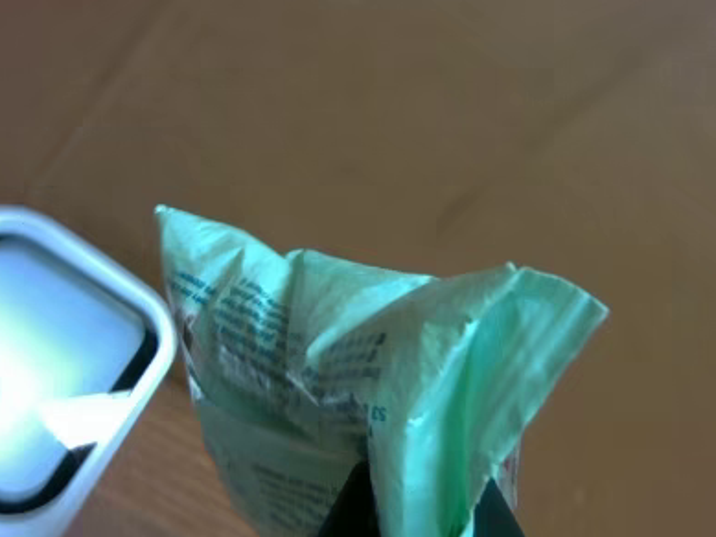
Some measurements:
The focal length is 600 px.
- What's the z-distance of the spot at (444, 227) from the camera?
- The spot at (444, 227) sits about 28.7 centimeters away.
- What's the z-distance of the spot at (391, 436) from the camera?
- The spot at (391, 436) sits about 7.5 centimeters away.
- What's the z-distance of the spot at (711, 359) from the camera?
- The spot at (711, 359) sits about 29.7 centimeters away.
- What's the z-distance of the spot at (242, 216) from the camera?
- The spot at (242, 216) sits about 30.4 centimeters away.
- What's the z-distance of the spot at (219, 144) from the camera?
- The spot at (219, 144) sits about 28.7 centimeters away.
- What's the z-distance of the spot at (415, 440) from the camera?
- The spot at (415, 440) sits about 7.5 centimeters away.
